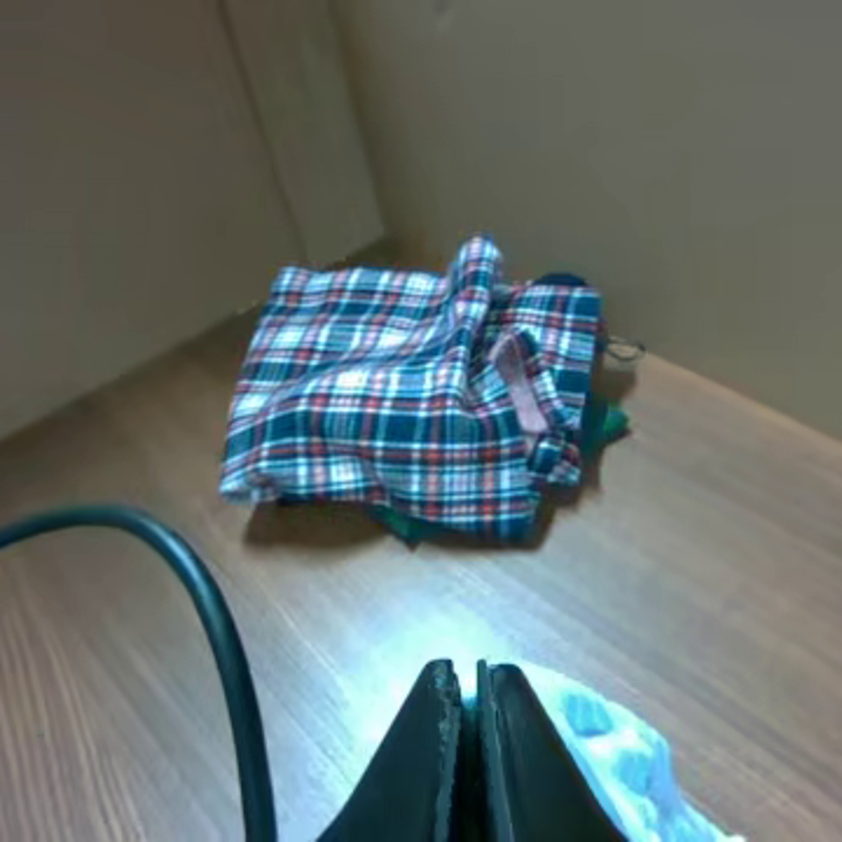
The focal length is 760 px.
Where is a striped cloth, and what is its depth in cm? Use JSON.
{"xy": [382, 419], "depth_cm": 51.8}
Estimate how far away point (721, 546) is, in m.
0.496
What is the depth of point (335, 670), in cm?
47.3
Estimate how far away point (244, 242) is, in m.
0.808
